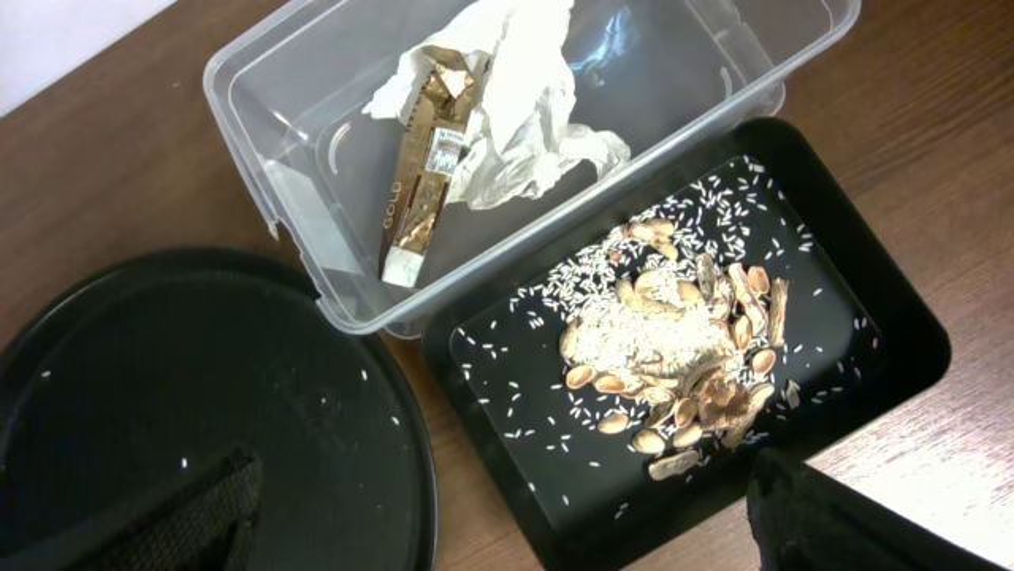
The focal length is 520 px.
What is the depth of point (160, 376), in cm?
38.1
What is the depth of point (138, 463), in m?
0.38
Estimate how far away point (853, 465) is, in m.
0.33
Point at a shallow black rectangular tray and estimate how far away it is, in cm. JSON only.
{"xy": [596, 514], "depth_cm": 33.8}
